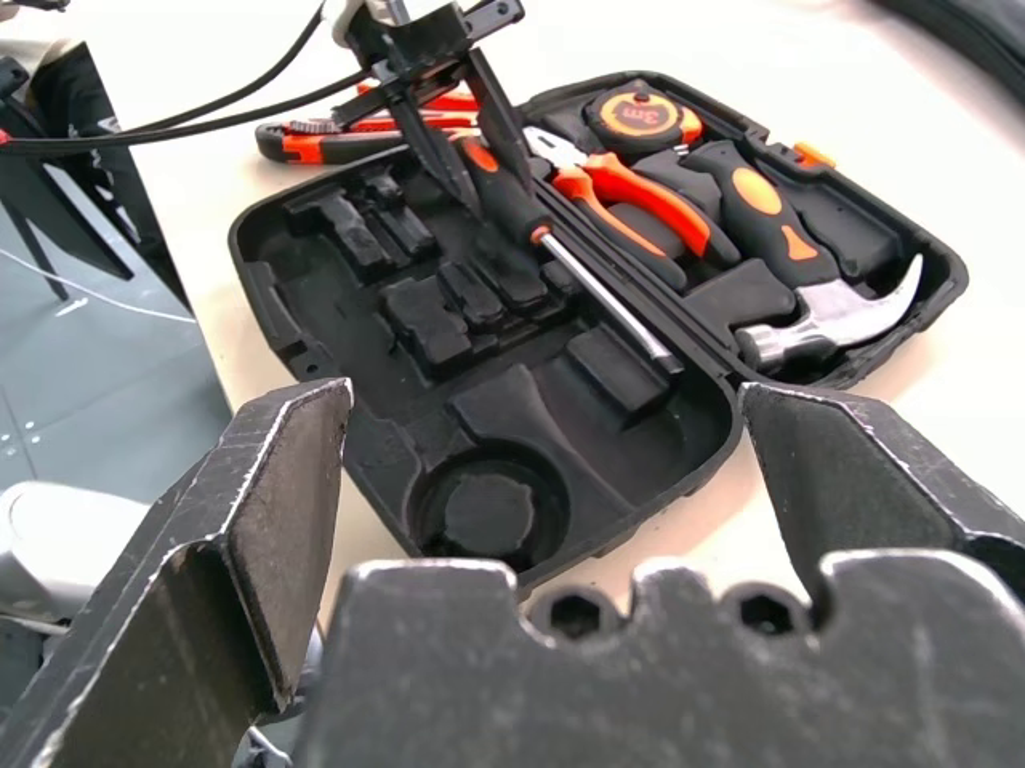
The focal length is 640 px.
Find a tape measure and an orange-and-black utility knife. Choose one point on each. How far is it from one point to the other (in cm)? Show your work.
Tape measure: at (635, 119), depth ~ 36.7 cm
Orange-and-black utility knife: at (596, 183), depth ~ 34.1 cm
Offset in the image plane ~ 5.2 cm
Depth offset = 36.7 - 34.1 = 2.6 cm
Distance = sqrt(offset in the image plane**2 + depth offset**2) = sqrt(5.2**2 + 2.6**2) = 5.8 cm
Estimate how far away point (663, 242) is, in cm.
31.6
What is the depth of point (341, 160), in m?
0.389
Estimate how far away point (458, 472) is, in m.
0.243
